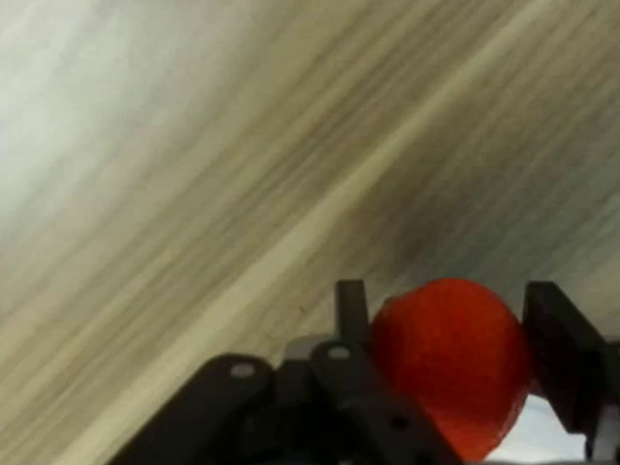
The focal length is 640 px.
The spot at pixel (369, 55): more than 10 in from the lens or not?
No.
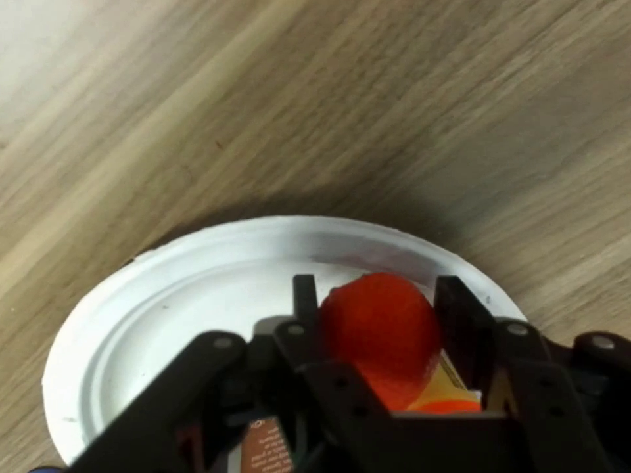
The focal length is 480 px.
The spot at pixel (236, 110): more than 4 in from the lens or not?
Yes.
